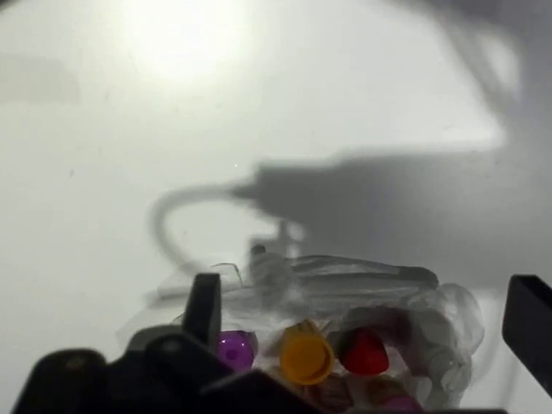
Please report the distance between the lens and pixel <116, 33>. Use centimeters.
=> 47.4 cm, roughly.
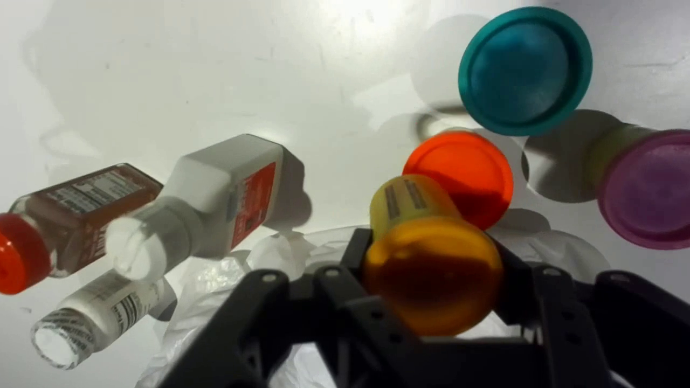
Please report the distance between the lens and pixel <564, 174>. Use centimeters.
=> 22.2 cm, roughly.
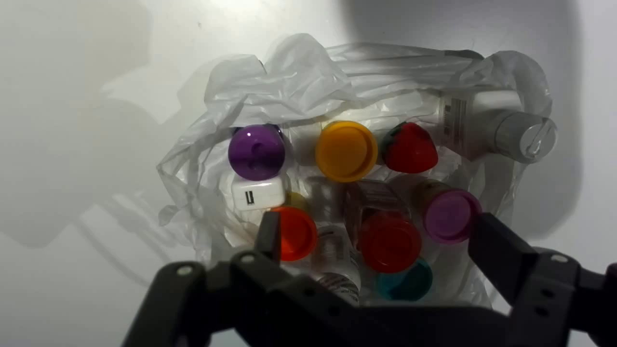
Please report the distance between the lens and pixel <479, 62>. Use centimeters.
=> 28.3 cm, roughly.
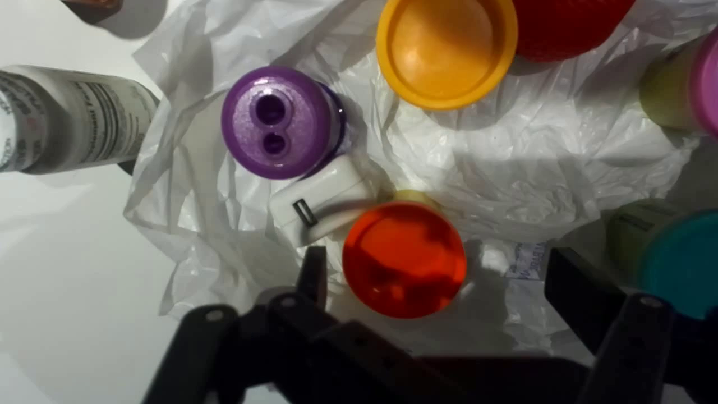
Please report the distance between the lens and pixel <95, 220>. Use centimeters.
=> 25.2 cm, roughly.
